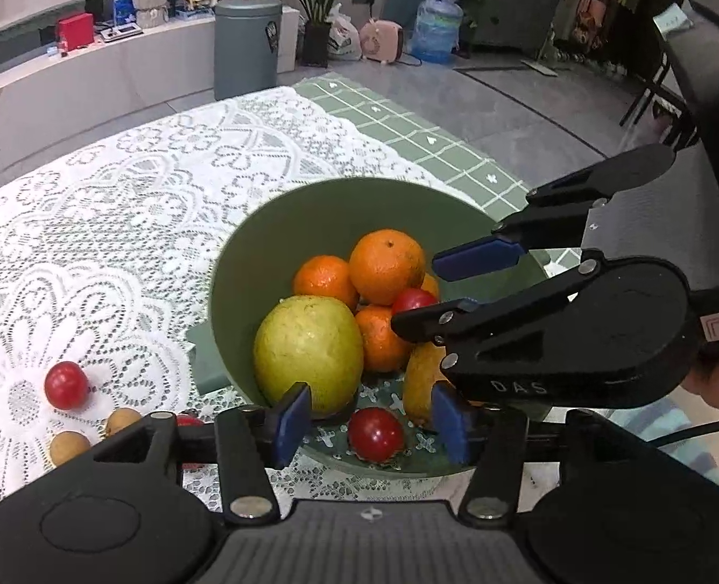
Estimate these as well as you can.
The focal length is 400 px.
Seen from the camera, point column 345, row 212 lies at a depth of 0.27 m.
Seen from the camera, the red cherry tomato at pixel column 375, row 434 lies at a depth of 0.20 m.
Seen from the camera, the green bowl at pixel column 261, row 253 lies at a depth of 0.23 m.
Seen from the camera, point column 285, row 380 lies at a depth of 0.20 m.
